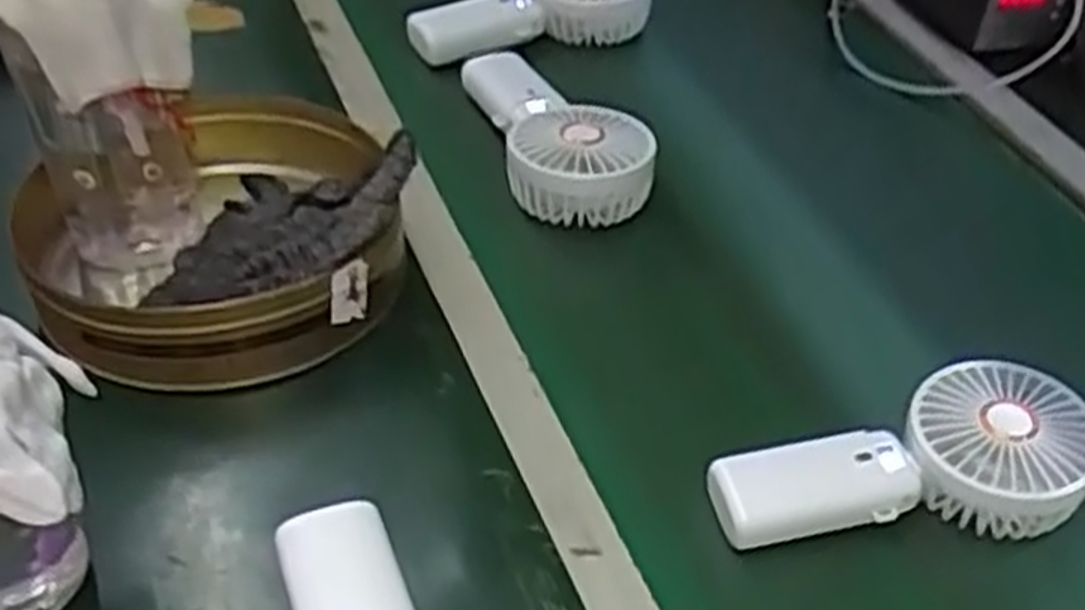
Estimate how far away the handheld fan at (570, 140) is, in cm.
74.6
